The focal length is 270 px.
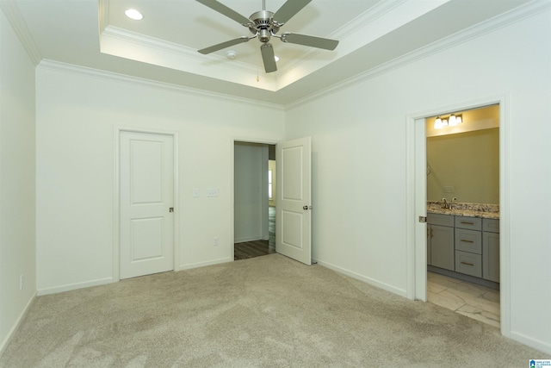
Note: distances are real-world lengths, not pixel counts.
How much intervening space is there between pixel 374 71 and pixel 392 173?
125cm

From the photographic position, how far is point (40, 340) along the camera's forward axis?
2.18 meters

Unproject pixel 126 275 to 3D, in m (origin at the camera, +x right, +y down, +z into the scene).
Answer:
(-1.96, 1.20, 3.58)

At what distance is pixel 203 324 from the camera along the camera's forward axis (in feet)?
8.03

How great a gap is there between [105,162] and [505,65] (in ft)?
14.0

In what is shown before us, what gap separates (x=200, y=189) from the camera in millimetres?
4078

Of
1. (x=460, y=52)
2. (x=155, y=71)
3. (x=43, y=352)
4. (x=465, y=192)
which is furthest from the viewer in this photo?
(x=465, y=192)

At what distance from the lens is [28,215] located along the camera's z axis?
2754 millimetres

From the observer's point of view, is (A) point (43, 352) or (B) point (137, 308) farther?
(B) point (137, 308)

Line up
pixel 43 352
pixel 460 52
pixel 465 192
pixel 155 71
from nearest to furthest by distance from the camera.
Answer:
1. pixel 43 352
2. pixel 460 52
3. pixel 155 71
4. pixel 465 192

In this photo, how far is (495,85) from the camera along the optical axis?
2338mm

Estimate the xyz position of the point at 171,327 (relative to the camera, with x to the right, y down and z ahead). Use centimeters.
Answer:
(-92, 126, 240)

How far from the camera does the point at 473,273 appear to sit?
11.3ft

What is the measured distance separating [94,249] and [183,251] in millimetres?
1091

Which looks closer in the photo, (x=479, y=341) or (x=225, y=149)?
(x=479, y=341)

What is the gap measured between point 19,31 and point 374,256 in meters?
4.22

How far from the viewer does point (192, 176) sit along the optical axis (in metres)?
4.00

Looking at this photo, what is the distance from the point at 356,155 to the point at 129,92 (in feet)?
10.2

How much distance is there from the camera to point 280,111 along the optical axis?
16.0 feet

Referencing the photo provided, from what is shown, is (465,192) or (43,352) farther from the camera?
(465,192)

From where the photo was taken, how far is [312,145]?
14.1 ft

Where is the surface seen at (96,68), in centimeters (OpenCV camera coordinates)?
(-215, -139, 328)

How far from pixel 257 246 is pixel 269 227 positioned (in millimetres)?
1865
